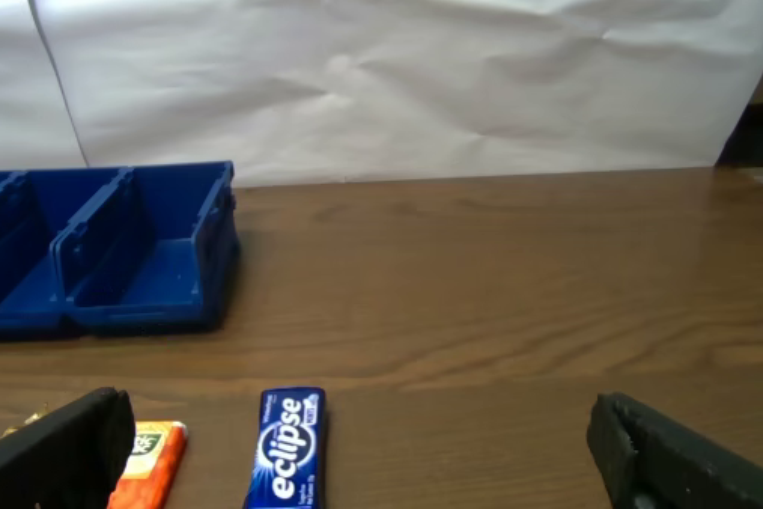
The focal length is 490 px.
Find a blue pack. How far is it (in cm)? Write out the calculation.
Location: (286, 446)
Opposite edges: (256, 448), (319, 448)
Size in pixels = 319 - 256 = 63 px
True size ≈ 3.4 cm
Depth = focal length × true size / size in pixels = 490 × 3.4 / 63 = 26.4 cm
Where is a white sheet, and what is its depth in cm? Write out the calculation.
Location: (384, 73)
Opposite edges: (63, 76), (760, 76)
Size in pixels = 760 - 63 = 697 px
True size ≈ 80.4 cm
Depth = focal length × true size / size in pixels = 490 × 80.4 / 697 = 56.5 cm
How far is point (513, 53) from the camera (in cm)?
56.1
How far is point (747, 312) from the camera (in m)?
0.391
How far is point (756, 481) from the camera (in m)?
0.064
